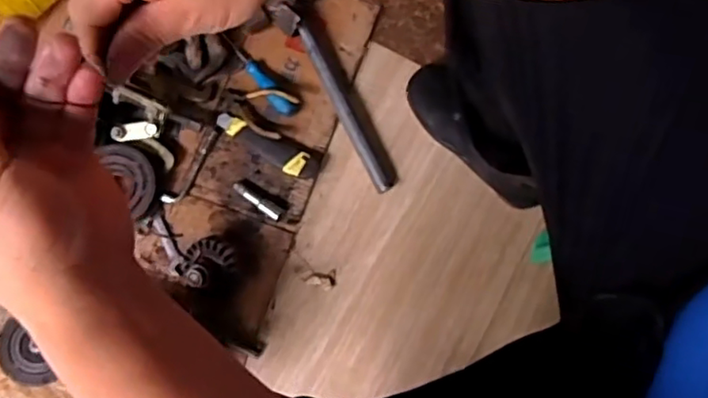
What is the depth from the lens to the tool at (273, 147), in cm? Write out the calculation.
Edges: (220, 114), (315, 174)
True size parallel to the image plane ≈ 15.6 cm
Apparent size = √((315 − 220)² + (174 − 114)²) = 112 px
Focal length ≈ 620 px
Distance from the camera = focal length × true size ÷ apparent size = 620 × 15.6 ÷ 112 = 86.4 cm
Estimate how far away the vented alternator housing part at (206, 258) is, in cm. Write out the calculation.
Edges: (181, 276), (232, 245)
True size parallel to the image plane ≈ 7.9 cm
Apparent size = √((232 − 181)² + (276 − 245)²) = 60 px
Distance from the camera = focal length × true size ÷ apparent size = 620 × 7.9 ÷ 60 = 81.6 cm
